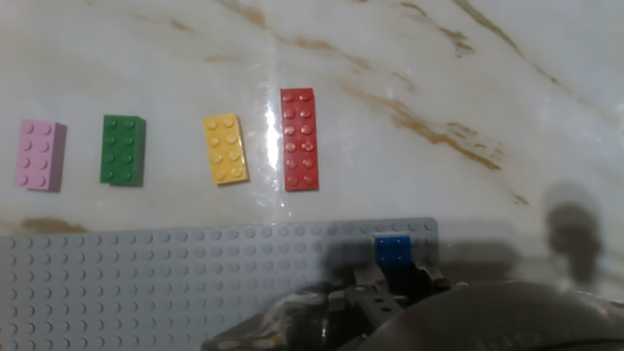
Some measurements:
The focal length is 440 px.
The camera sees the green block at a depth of 207mm.
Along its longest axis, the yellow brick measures 33mm.
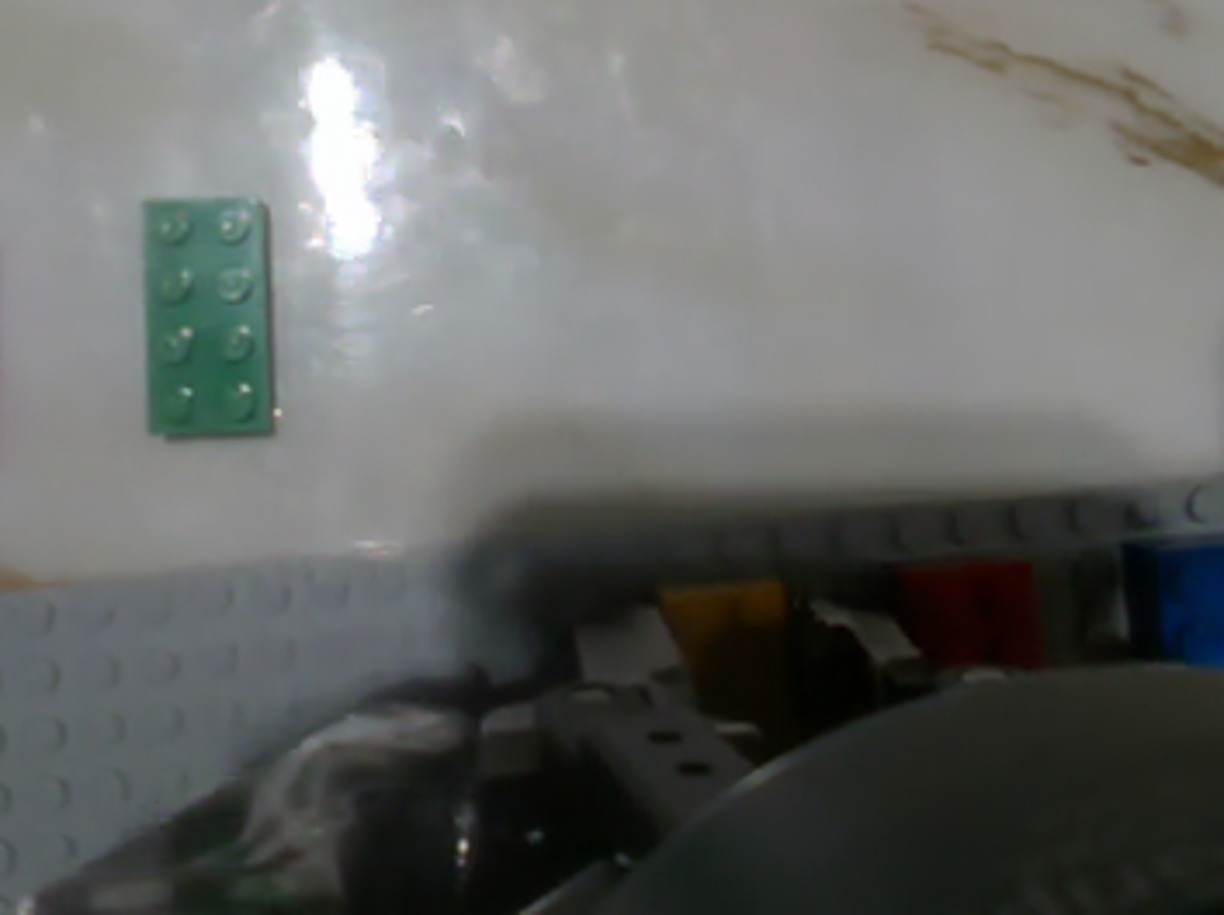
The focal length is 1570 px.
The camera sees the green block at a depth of 213mm.
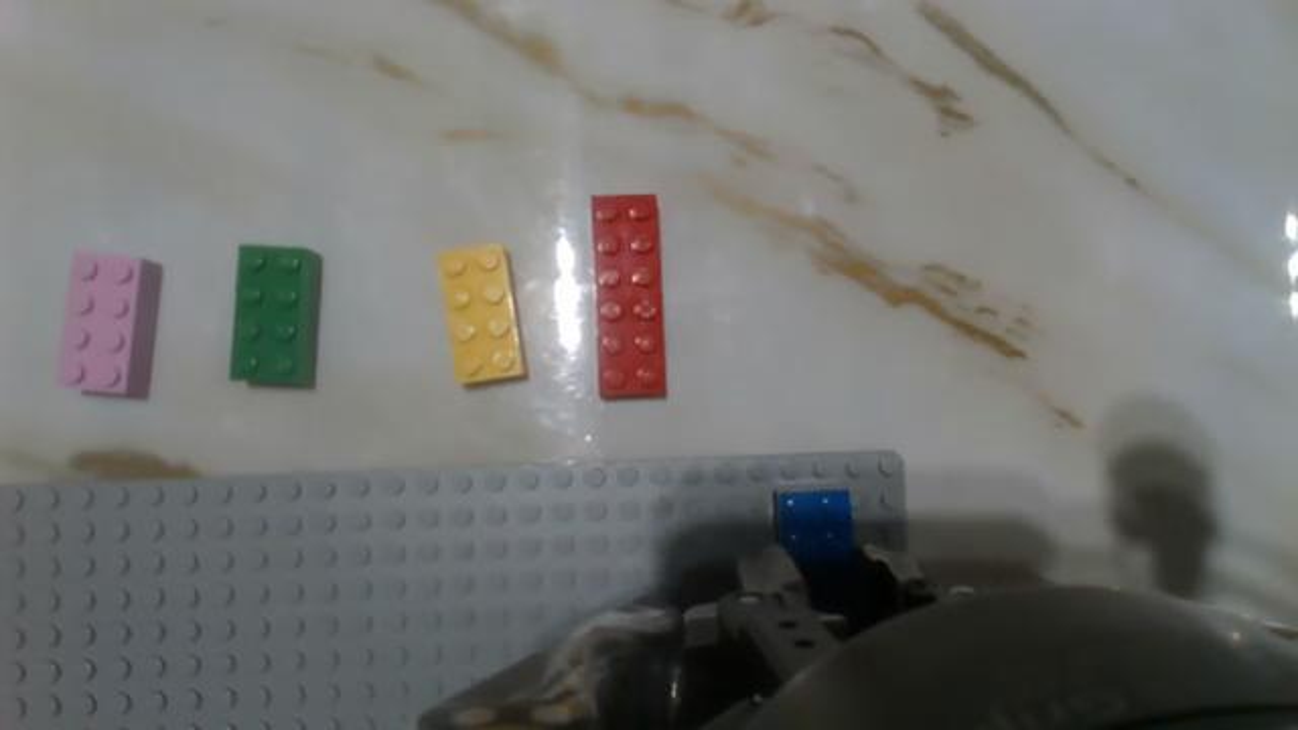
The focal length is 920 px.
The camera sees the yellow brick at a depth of 219mm.
